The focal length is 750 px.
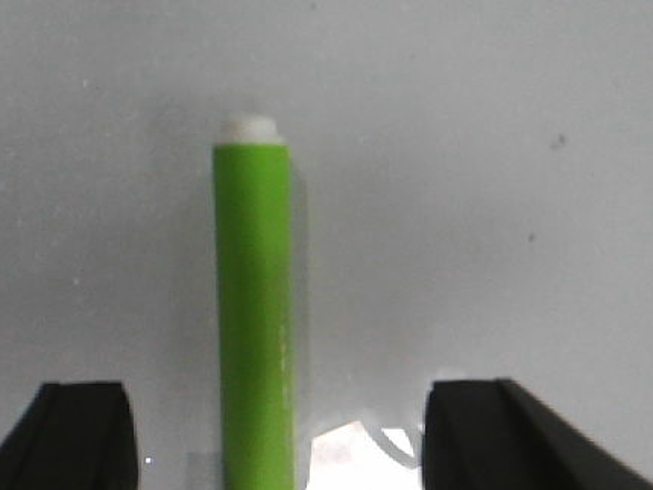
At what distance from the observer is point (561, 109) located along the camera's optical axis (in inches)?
6.95

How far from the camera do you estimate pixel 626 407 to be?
0.597 ft

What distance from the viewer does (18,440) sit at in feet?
0.308

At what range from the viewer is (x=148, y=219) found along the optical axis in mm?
168

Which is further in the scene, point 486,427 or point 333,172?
point 333,172

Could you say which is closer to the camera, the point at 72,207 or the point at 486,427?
the point at 486,427

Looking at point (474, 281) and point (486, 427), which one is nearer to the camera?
point (486, 427)

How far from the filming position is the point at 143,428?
0.560 ft

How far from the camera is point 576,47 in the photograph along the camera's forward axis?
17.6 cm

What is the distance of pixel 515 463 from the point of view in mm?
95

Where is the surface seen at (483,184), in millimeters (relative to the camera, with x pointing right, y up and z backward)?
(36, 14, -176)

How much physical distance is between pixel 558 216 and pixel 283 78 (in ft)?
0.232

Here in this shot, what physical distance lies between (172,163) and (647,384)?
4.77 inches

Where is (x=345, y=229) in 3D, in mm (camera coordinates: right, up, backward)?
(4, 4, -173)

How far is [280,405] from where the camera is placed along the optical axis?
6.46 inches

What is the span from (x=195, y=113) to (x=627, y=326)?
0.111m

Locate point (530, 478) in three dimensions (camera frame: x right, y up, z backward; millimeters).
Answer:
(24, -28, -92)

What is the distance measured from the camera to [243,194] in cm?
15.5

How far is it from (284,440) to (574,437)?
0.082 m

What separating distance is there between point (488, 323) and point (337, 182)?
0.157 feet
